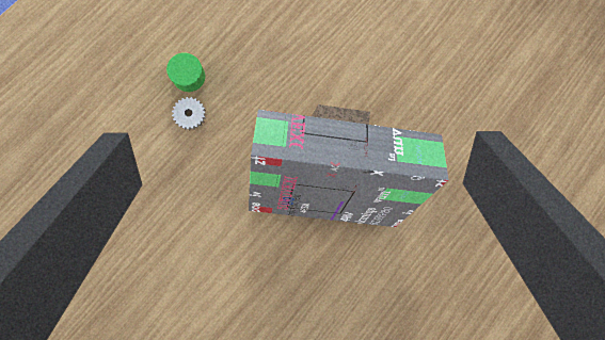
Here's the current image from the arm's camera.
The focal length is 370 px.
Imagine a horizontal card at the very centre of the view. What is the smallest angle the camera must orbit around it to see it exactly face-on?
approximately 7°
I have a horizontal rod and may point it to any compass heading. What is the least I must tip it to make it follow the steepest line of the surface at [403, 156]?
approximately 23°
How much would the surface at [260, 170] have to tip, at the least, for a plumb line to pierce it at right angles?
approximately 67°
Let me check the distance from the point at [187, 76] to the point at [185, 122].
approximately 4.1 centimeters
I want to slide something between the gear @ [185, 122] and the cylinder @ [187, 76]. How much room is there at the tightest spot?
approximately 0.7 centimeters
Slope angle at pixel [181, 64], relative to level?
approximately 0°
